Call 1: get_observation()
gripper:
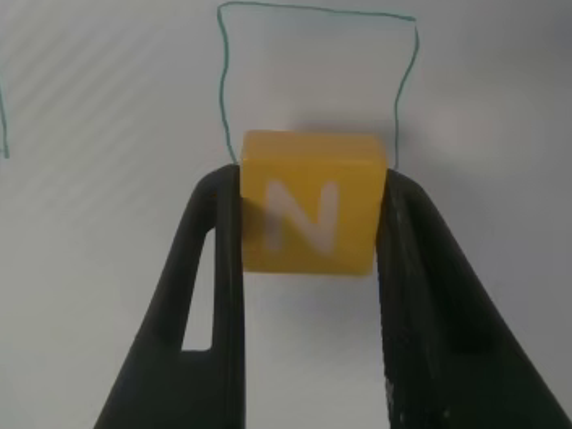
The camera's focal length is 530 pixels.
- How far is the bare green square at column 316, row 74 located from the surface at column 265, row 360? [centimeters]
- My estimate is 9.7cm.
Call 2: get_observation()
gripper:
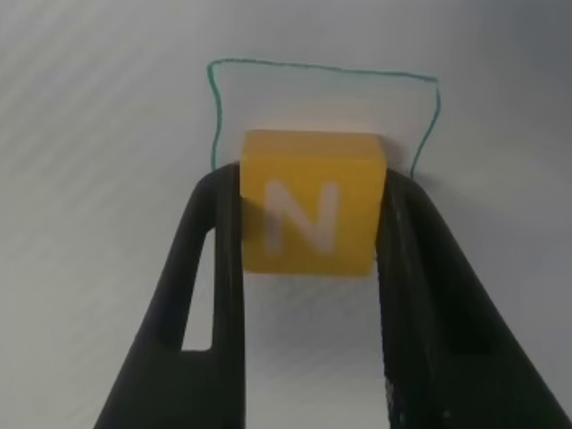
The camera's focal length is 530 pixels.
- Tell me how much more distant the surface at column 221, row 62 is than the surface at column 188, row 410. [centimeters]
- 4.0cm behind.
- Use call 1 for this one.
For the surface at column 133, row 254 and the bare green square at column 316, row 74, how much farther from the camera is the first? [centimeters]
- The surface at column 133, row 254 sits 2.4cm further back.
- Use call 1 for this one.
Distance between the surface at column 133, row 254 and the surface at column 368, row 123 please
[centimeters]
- That's roughly 8.1cm.
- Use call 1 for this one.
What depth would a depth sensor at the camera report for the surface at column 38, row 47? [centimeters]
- About 13.3cm.
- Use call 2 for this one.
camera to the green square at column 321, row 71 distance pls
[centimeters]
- The depth is 11.3cm.
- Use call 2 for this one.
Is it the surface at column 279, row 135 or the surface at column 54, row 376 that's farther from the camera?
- Looks like the surface at column 54, row 376.
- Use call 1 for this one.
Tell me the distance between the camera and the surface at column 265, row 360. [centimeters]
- The camera is 18.0cm from the surface at column 265, row 360.
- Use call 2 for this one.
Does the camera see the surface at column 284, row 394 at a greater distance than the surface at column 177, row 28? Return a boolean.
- true
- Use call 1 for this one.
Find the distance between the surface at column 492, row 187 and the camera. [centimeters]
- Roughly 15.2cm.
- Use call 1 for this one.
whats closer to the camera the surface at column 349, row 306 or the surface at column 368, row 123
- Closer: the surface at column 368, row 123
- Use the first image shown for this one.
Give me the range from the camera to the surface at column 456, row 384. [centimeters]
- Estimated at 7.5cm.
